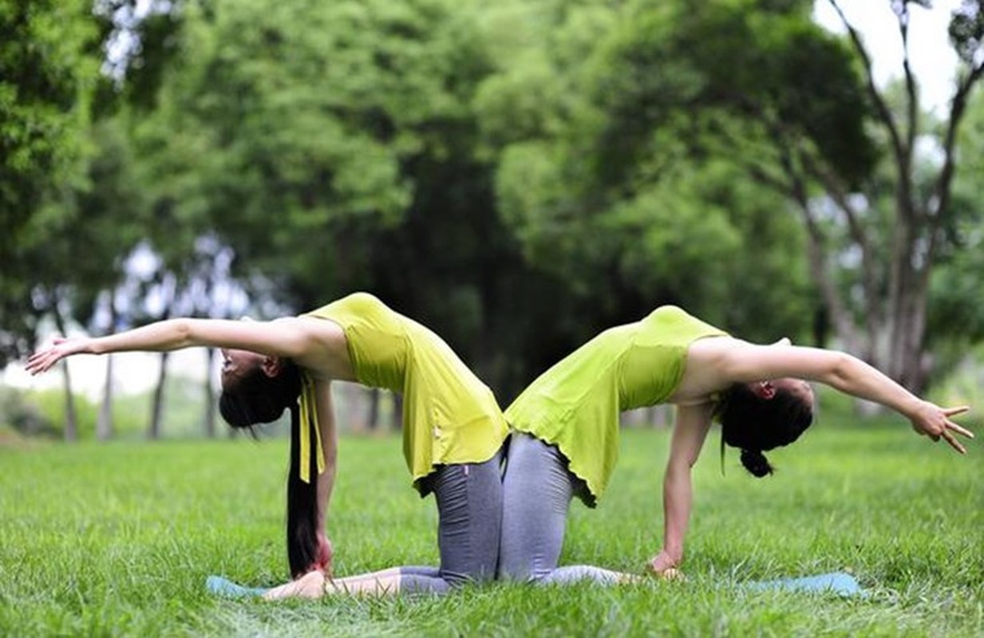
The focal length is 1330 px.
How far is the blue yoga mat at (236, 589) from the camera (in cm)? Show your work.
Endpoints: (205, 579), (264, 594)
Real size: about 24.2 cm
Apparent size = sqrt((264 - 205)^2 + (594 - 579)^2) = 61 px
Depth = focal length * real size / apparent size = 1330 * 24.2 / 61 = 527.6 cm
